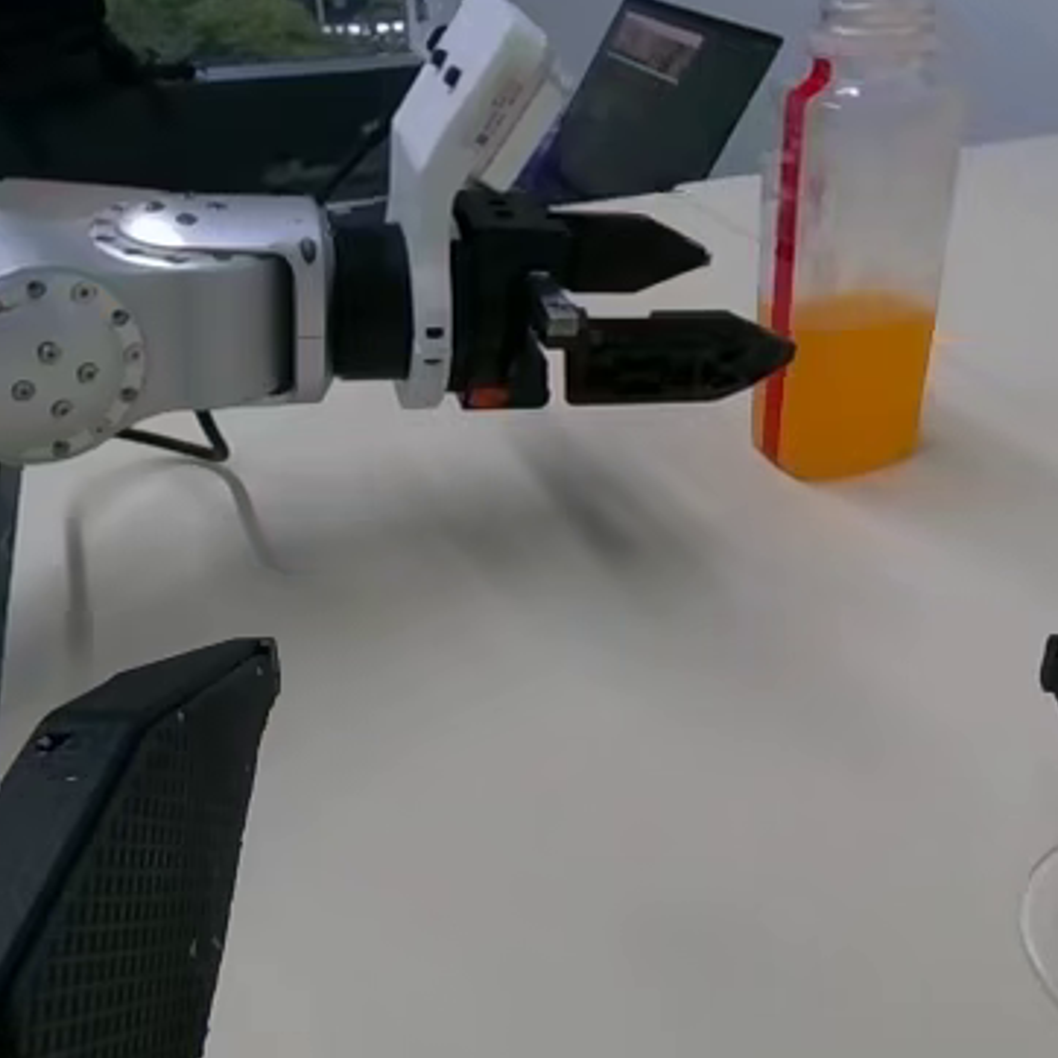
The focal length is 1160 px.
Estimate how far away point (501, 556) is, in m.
0.401
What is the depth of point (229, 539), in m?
0.417
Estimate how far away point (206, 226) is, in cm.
33.7
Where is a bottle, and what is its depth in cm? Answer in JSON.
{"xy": [860, 226], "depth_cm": 38.7}
